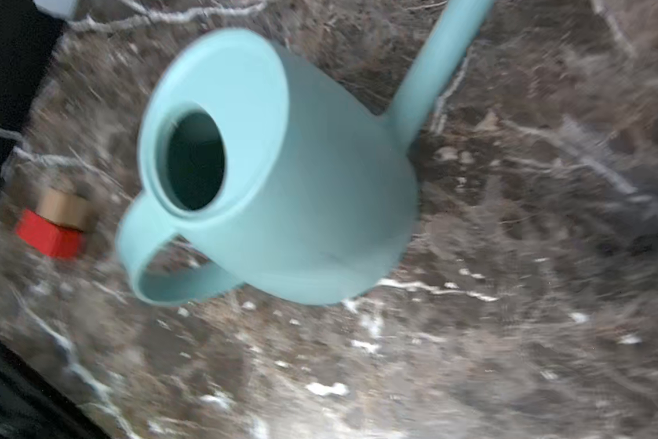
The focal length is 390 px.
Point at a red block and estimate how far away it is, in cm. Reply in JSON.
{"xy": [57, 241], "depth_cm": 40.1}
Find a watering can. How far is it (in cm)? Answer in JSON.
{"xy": [277, 174], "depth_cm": 16.0}
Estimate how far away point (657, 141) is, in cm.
25.4
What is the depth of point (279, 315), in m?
0.328
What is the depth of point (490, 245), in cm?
28.0
